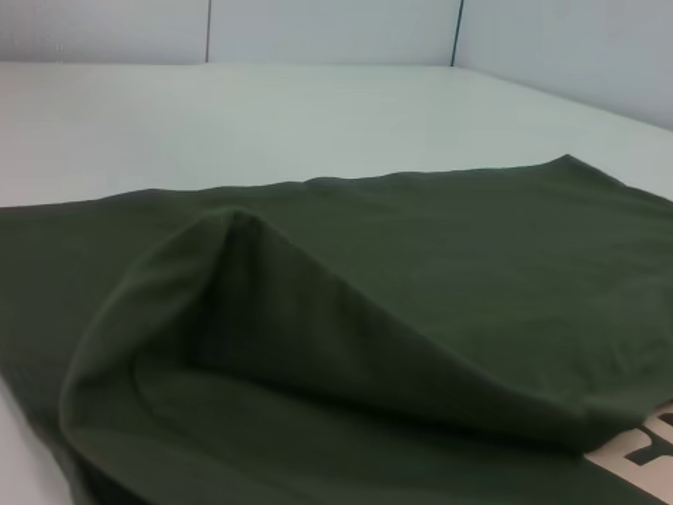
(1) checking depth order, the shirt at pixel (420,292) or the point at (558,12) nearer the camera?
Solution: the shirt at pixel (420,292)
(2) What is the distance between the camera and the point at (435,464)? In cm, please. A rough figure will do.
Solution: approximately 30 cm
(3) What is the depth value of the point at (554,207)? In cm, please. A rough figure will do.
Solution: approximately 61 cm
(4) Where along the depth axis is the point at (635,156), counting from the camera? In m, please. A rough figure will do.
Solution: approximately 0.82 m
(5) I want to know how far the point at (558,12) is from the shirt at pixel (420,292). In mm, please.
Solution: approximately 740 mm
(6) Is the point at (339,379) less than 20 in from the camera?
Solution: yes
